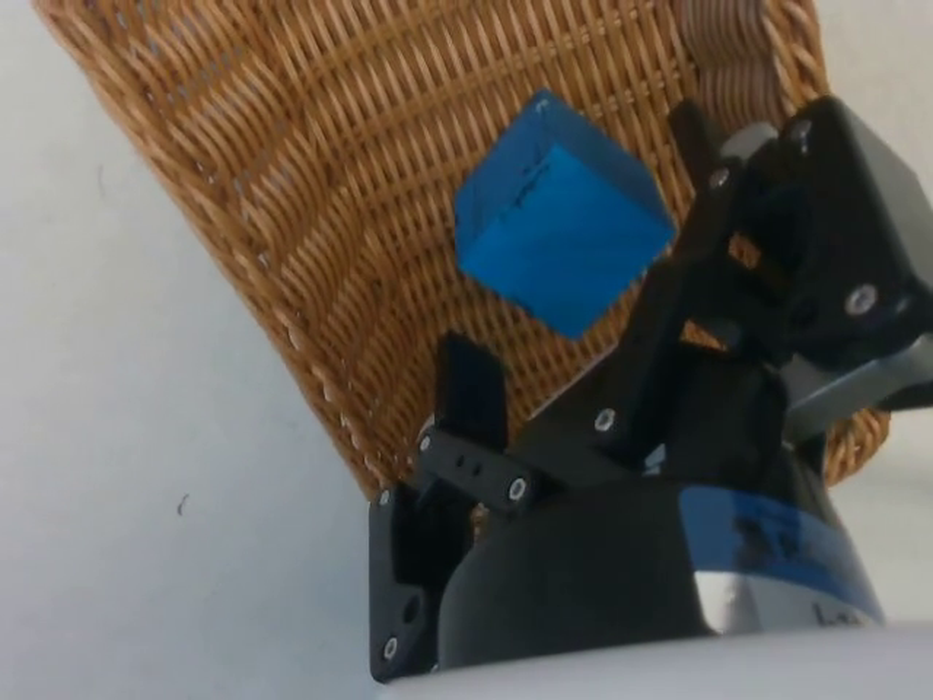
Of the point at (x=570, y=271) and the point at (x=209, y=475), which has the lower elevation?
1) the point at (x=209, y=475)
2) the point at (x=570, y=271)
1
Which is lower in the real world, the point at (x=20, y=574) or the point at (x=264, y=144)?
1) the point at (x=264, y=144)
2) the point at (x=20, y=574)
2
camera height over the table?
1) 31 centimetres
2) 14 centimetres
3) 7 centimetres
1
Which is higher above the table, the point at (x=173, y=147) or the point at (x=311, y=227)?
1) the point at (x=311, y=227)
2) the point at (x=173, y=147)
2
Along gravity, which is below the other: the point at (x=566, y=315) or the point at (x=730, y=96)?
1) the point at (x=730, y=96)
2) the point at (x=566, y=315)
1
